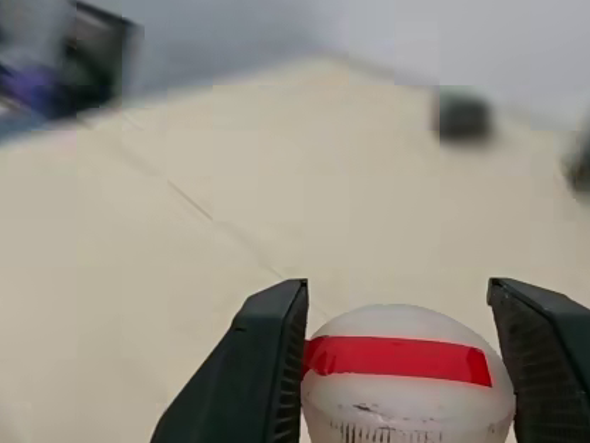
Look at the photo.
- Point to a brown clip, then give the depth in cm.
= Not visible.
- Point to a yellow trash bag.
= No yellow trash bag in this image.
